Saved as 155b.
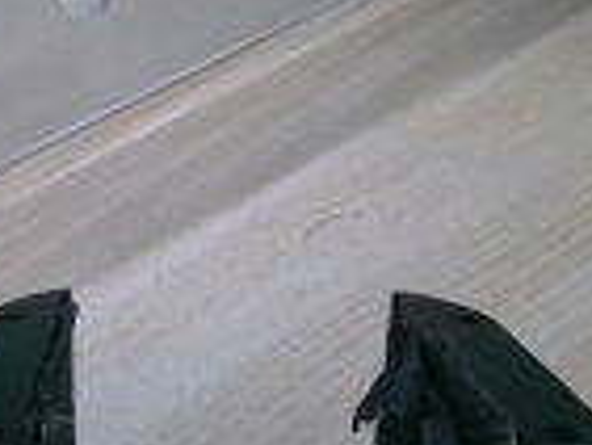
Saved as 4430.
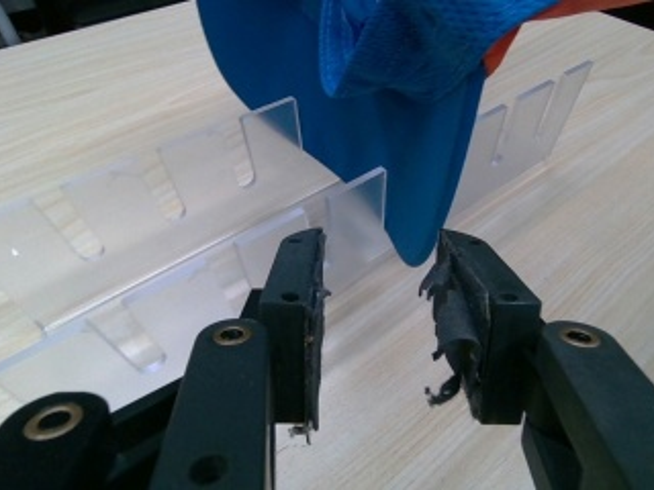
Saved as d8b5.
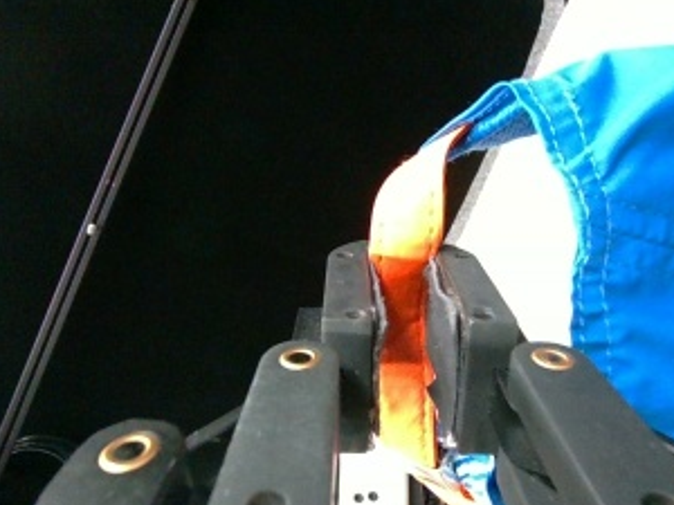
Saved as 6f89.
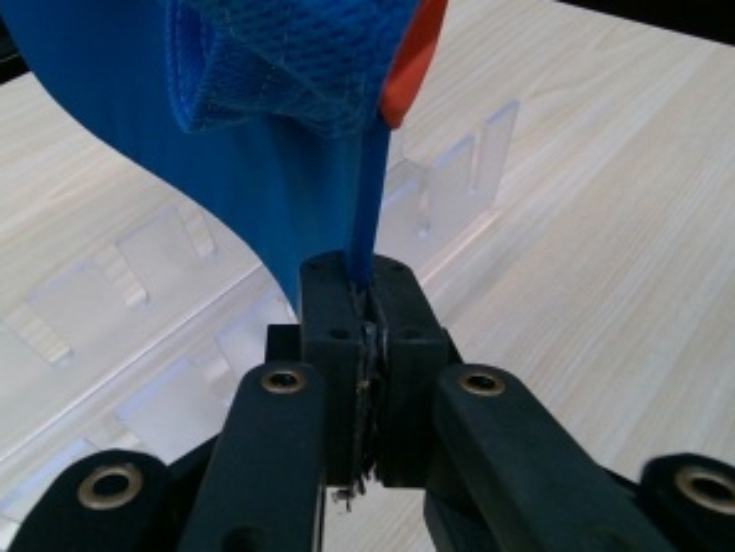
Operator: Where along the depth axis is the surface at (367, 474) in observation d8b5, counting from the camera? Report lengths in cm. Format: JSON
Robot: {"result_cm": 22.9}
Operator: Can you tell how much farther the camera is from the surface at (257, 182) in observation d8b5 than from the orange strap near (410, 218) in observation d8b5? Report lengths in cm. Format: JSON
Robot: {"result_cm": 102.7}
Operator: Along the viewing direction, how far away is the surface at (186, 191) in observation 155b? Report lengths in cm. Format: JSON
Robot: {"result_cm": 17.8}
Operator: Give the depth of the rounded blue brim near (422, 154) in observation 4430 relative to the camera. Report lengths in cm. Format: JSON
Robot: {"result_cm": 15.5}
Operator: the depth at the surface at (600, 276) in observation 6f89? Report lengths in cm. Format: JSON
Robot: {"result_cm": 28.0}
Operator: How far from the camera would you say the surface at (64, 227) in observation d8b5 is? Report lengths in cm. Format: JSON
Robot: {"result_cm": 104.6}
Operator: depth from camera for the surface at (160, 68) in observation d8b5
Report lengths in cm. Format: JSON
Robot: {"result_cm": 100.9}
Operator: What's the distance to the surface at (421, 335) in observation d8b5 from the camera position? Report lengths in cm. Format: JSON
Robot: {"result_cm": 11.9}
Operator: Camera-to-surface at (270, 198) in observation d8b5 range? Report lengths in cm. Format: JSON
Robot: {"result_cm": 115.5}
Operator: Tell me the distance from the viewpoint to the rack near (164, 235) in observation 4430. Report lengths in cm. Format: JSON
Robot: {"result_cm": 21.6}
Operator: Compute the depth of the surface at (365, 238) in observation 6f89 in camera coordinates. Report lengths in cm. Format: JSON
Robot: {"result_cm": 9.7}
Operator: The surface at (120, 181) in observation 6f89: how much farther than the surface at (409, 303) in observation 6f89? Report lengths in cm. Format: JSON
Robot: {"result_cm": 23.4}
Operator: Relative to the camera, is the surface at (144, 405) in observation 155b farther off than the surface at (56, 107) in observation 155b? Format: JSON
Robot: {"result": false}
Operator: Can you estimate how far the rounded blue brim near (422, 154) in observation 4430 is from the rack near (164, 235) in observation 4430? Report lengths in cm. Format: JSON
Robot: {"result_cm": 13.0}
